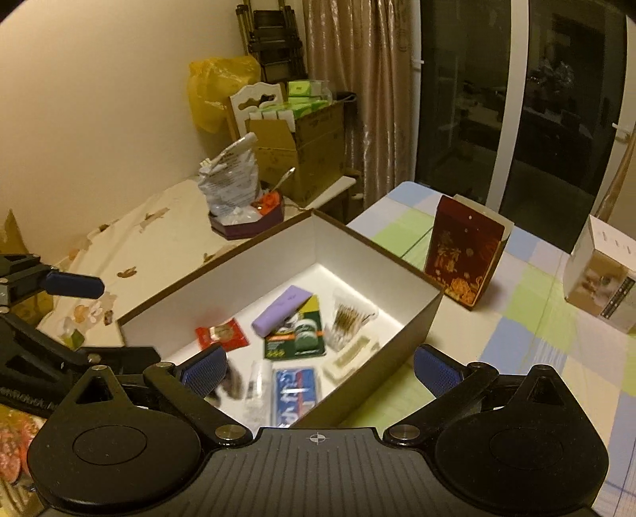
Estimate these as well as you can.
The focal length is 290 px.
(1) Tell me the distance from the viewpoint to the surface at (72, 156). Answer in cm. Number only.
Solution: 96.3
(2) How far away from the viewer does the surface at (418, 32) sit? Answer in cm. Number only.
Solution: 117.7
(3) Would you say the surface at (180, 495) or the surface at (148, 189) is farther from the camera?
Solution: surface at (148, 189)
(4) Say whether the surface at (203, 50) is located less than 220 centimeters from the camera that shot this. Reply YES or NO.
Solution: YES
(5) the depth at the surface at (338, 356)? Answer in cm. Number only.
Solution: 37.8
(6) Tell me how far into the scene the surface at (385, 167) sits, measured from the camera. Answer in cm. Number only.
Solution: 159.2
(7) Let me check the distance from the surface at (418, 32) to the surface at (338, 356). Answer in cm. Number only.
Solution: 174.3
